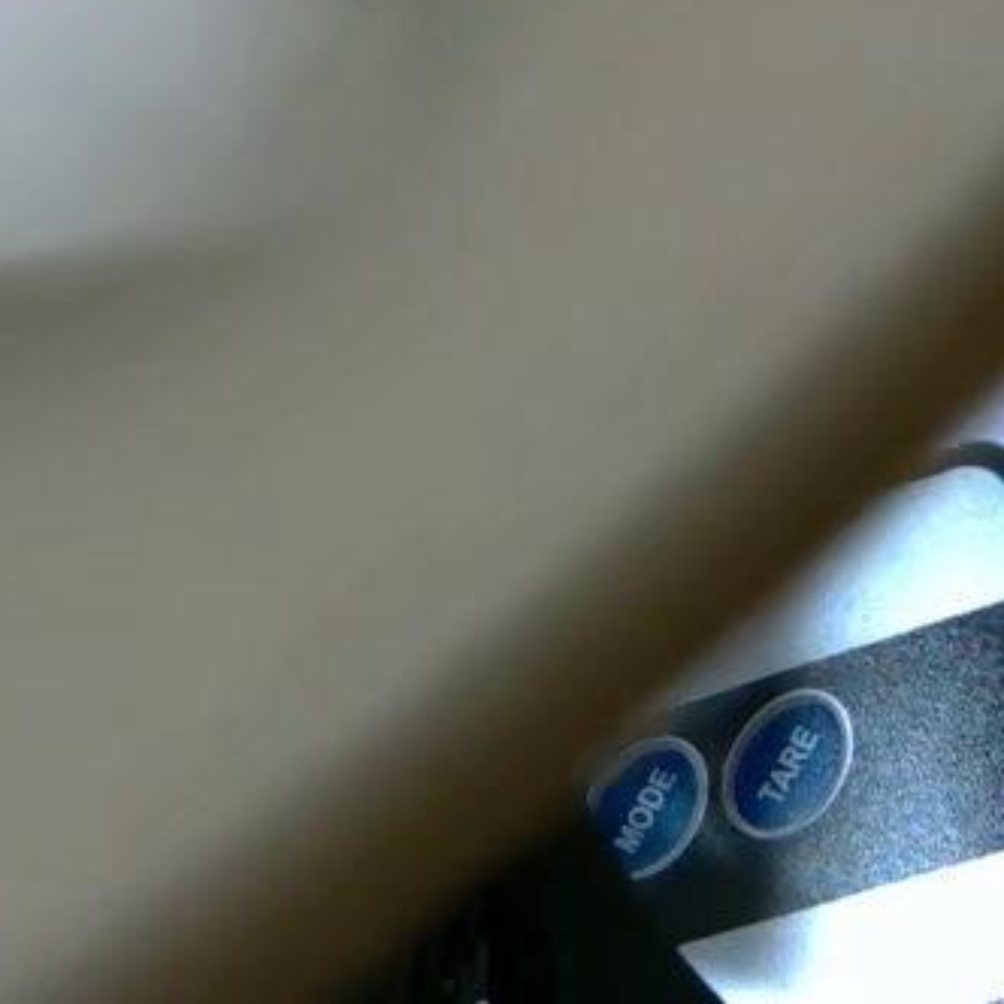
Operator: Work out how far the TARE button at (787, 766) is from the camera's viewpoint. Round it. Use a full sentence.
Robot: In camera coordinates, the TARE button at (787, 766) has a depth of 9 cm.
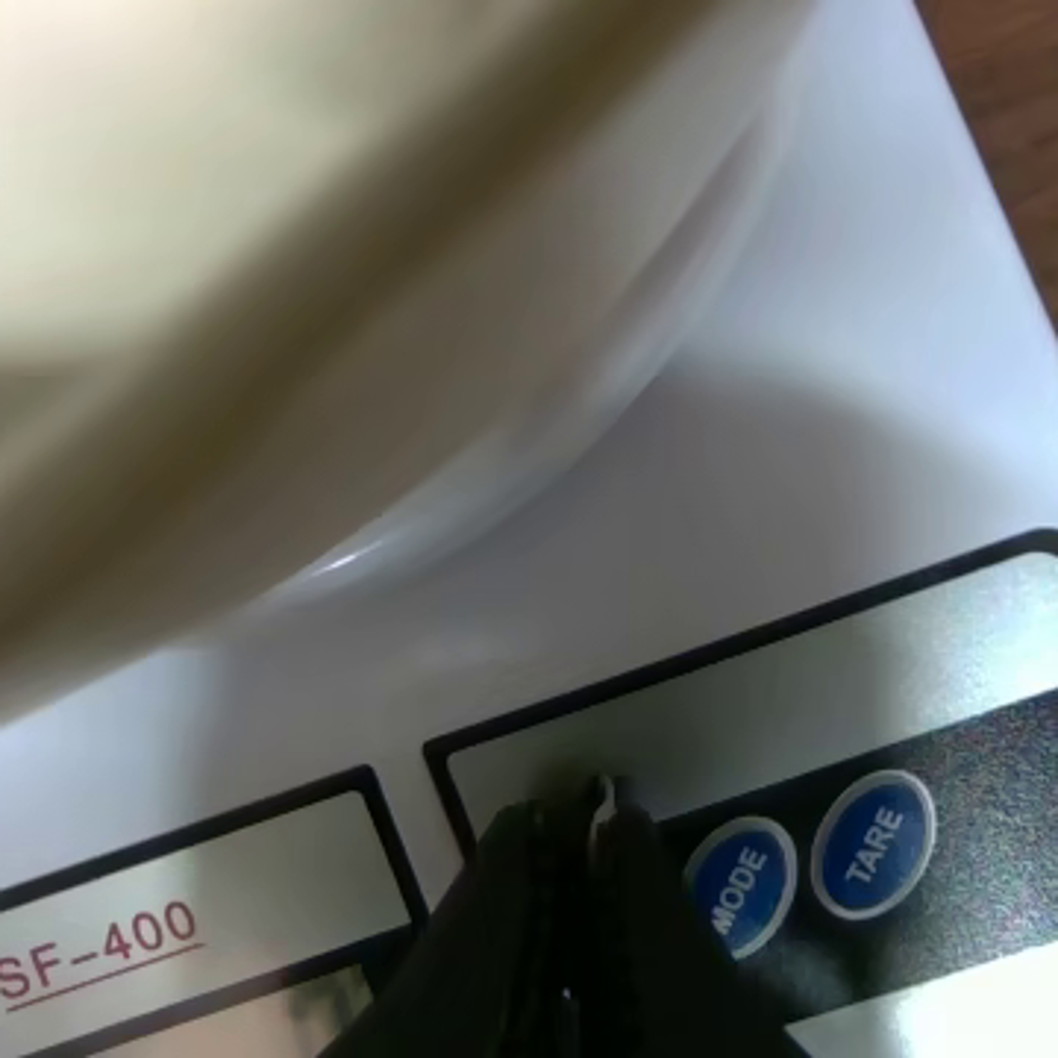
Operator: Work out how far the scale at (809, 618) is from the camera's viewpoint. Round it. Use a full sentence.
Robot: In camera coordinates, the scale at (809, 618) has a depth of 9 cm.
